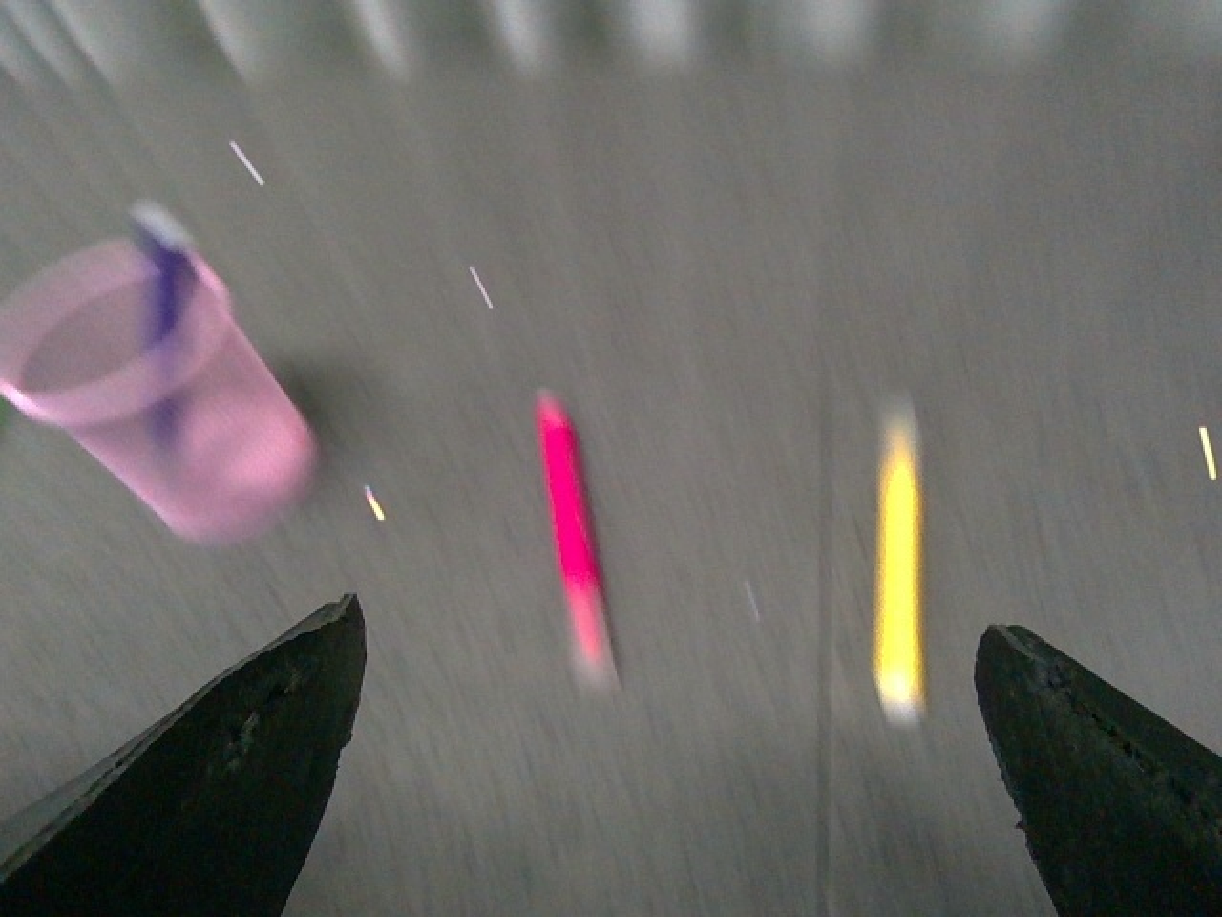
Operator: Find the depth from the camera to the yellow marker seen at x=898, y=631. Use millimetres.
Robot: 259 mm.
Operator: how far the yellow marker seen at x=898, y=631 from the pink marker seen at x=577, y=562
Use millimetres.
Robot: 115 mm.
